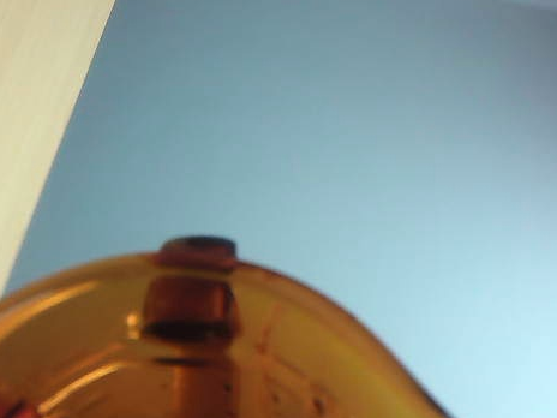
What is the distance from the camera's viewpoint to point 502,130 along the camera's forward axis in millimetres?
786

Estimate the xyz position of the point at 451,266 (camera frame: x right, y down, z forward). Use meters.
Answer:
(0.218, 0.072, 0.699)

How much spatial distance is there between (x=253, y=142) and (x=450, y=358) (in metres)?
0.370

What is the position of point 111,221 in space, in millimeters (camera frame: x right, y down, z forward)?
(-212, 16, 681)

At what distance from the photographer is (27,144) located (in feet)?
2.009

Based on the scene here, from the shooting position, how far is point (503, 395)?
655 millimetres

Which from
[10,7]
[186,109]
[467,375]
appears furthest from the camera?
[186,109]

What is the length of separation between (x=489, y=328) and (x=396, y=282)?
0.122 metres

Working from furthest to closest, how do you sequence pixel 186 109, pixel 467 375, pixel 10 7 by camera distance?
1. pixel 186 109
2. pixel 467 375
3. pixel 10 7

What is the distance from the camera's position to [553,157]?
0.780m

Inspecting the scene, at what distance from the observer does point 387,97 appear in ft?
2.590

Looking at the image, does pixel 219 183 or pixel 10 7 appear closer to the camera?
pixel 10 7

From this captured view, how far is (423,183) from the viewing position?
73.9cm

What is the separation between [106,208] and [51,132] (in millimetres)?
115

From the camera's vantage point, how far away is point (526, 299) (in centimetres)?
69.9

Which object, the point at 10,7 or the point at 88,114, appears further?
the point at 88,114

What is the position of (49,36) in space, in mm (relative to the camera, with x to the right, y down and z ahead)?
(-260, -196, 617)

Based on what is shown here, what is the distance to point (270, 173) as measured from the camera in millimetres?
727

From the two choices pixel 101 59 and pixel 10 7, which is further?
pixel 101 59

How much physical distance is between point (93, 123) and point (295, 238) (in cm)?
31.5

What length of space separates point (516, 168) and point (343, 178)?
0.239 meters

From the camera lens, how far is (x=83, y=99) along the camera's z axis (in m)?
0.744

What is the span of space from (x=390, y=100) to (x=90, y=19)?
424mm
